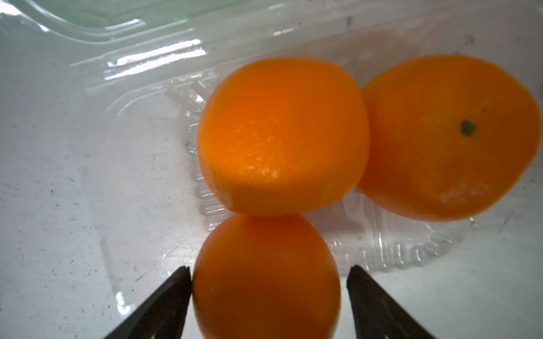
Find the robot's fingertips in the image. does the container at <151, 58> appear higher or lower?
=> higher
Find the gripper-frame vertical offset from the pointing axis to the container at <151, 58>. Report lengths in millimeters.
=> up: 92
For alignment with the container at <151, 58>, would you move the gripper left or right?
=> left
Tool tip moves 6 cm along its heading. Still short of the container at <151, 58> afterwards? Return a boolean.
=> true
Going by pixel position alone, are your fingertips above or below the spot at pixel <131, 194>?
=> below
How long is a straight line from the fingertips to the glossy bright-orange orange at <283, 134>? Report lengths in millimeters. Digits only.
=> 68
